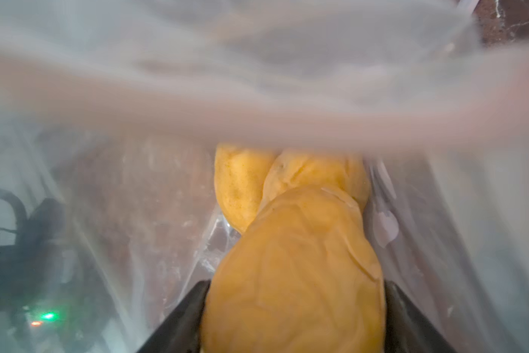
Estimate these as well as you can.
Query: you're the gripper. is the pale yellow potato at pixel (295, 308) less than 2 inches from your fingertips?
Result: yes
